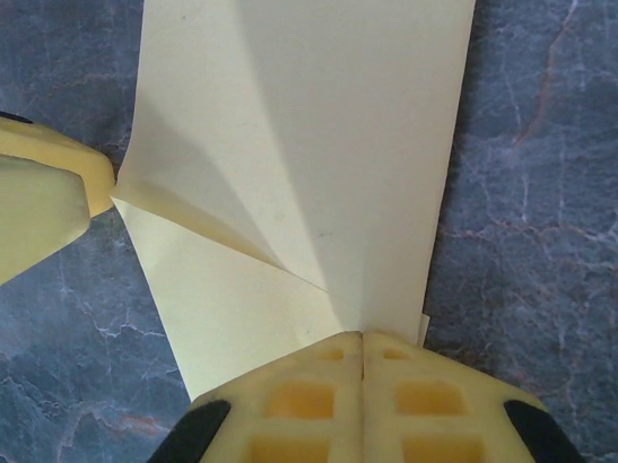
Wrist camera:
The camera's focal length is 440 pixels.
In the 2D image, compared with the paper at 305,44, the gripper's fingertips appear lower.
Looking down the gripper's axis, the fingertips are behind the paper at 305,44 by 1.2 inches.
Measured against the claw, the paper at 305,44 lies left.
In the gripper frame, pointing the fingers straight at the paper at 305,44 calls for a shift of 0.5 inches to the left and 2.3 inches up.
